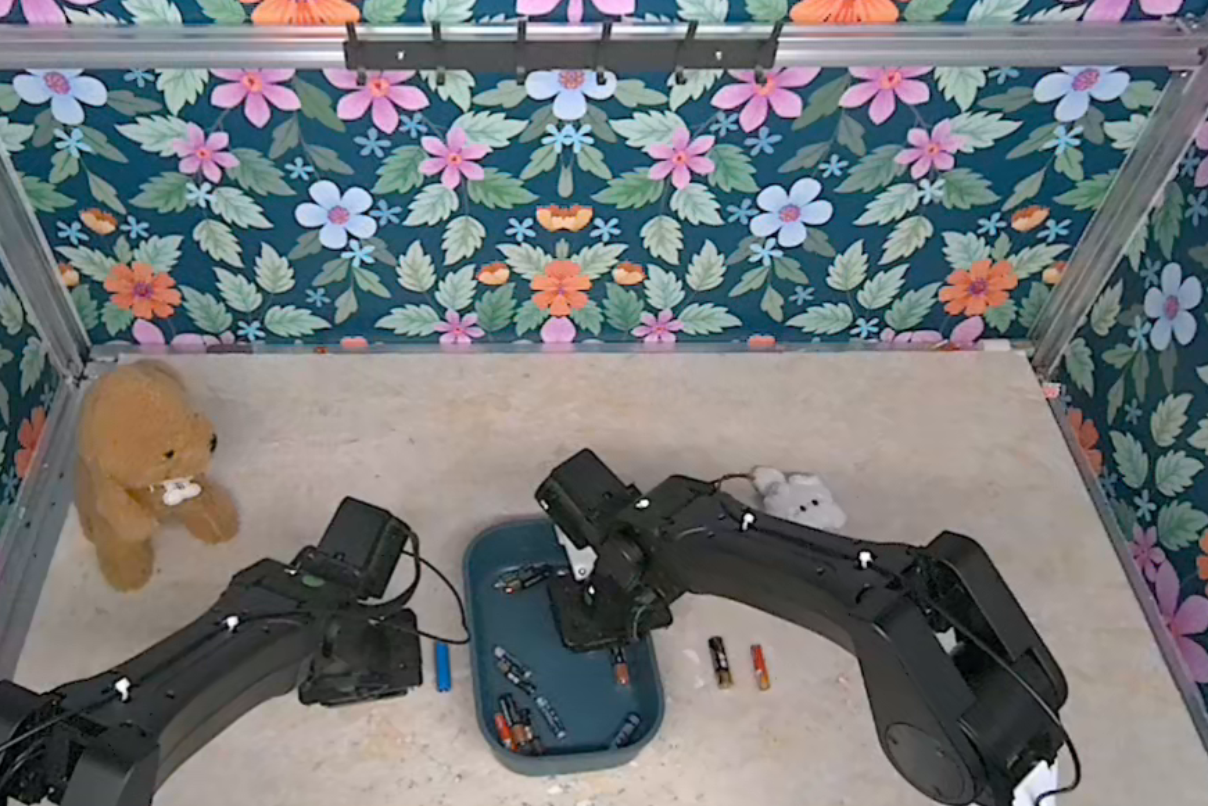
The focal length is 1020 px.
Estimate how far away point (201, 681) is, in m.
0.544
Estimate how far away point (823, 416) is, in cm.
117.2
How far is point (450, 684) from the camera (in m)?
0.955
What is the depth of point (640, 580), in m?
0.752
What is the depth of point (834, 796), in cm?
88.9
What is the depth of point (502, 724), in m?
0.921
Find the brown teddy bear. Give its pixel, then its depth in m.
(144, 450), 0.911 m
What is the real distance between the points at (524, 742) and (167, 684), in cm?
45.0
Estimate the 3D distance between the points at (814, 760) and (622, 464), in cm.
37.1
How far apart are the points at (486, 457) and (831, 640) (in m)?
0.571
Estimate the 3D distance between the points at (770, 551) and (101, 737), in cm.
40.9
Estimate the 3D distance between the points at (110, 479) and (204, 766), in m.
0.271
